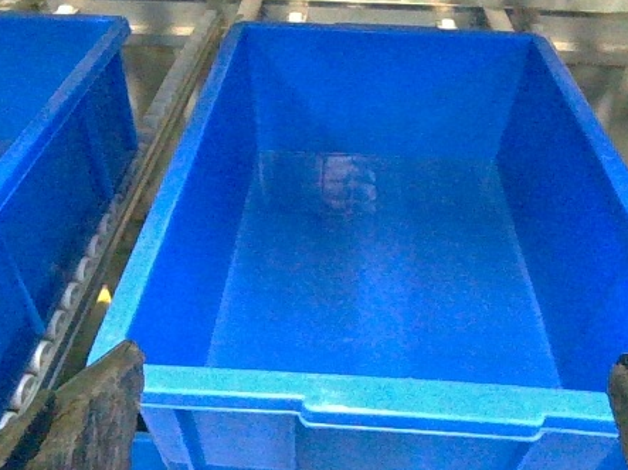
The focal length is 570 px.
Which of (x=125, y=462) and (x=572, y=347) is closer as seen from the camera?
(x=125, y=462)

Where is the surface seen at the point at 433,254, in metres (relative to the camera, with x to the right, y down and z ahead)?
(0.131, 0.021, 0.622)

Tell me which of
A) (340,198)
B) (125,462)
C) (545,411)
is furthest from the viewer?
(340,198)

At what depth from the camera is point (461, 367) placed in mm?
508

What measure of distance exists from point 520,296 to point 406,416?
33.6 cm

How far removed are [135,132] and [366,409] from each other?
20.90 inches

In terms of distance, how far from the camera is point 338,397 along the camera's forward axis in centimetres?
29.1

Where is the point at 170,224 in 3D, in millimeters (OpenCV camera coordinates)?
(-101, -7, 402)

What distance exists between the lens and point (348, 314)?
554 mm

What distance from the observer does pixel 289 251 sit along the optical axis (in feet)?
2.051

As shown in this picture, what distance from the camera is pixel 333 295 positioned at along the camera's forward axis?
0.575 meters

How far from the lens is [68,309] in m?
0.520

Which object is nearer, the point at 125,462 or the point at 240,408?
the point at 125,462

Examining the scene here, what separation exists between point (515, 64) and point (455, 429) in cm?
52.4

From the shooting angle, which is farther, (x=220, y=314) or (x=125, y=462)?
(x=220, y=314)

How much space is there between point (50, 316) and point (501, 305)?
437mm

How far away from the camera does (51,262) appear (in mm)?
519

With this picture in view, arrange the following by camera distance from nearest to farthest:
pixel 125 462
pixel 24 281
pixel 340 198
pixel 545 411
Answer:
pixel 125 462
pixel 545 411
pixel 24 281
pixel 340 198

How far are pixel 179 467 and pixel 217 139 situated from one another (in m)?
0.303

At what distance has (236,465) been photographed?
37.9 cm

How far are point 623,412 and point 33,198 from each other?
1.565 ft

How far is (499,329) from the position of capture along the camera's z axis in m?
0.542

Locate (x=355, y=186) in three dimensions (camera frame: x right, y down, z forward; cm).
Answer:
(5.2, -6.2, 72.0)
